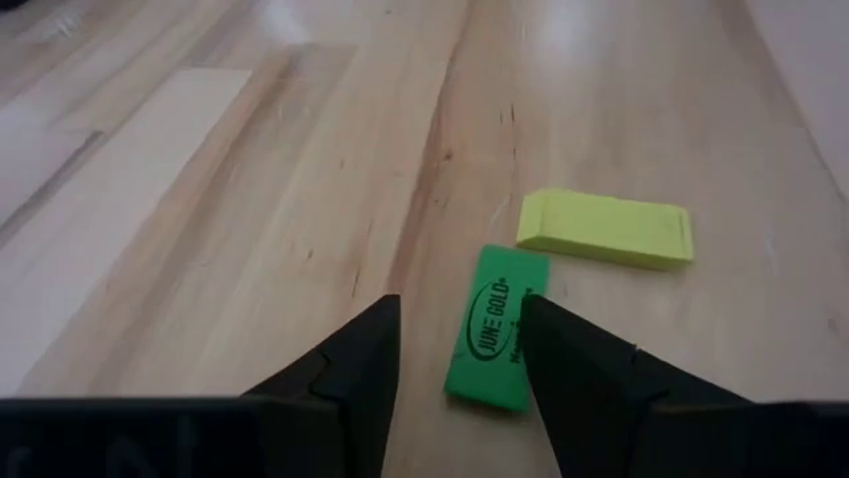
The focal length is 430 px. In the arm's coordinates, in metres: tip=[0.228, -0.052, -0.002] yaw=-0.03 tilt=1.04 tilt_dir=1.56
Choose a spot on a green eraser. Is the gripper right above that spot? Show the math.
Green eraser: at (498, 325)
Where the gripper would land: (466, 331)
Offset right in the image ~ 0.009 m
Offset up in the image ~ 0.001 m
Image right, in the arm's axes = (cos(yaw), sin(yaw)) = (cos(-0.03), sin(-0.03)) = (1.000, -0.030)
Image up, in the arm's axes = (-sin(yaw), cos(yaw)) = (0.030, 1.000)
Move = offset right * image right + offset up * image up = 0.009 * (1.000, -0.030) + 0.001 * (0.030, 1.000) = (0.009, 0.001) m
New position = tip + move = (0.228, -0.052) + (0.009, 0.001) = (0.237, -0.051) m
Length of the move = sqrt(0.009**2 + 0.001**2) = 0.009 m
Lined up (within 0.02 m)? 0.009 < 0.02, so yes
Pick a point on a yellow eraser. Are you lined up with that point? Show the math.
Yellow eraser: at (606, 227)
Where the gripper would land: (466, 331)
Offset right in the image ~ 0.045 m
Offset up in the image ~ 0.031 m
Image right, in the arm's axes = (cos(yaw), sin(yaw)) = (cos(-0.03), sin(-0.03)) = (1.000, -0.030)
Image up, in the arm's axes = (-sin(yaw), cos(yaw)) = (0.030, 1.000)
Move = offset right * image right + offset up * image up = 0.045 * (1.000, -0.030) + 0.031 * (0.030, 1.000) = (0.046, 0.030) m
New position = tip + move = (0.228, -0.052) + (0.046, 0.030) = (0.274, -0.022) m
Length of the move = sqrt(0.046**2 + 0.030**2) = 0.055 m
Lined up (within 0.02 m)? 0.055 >= 0.02, so no
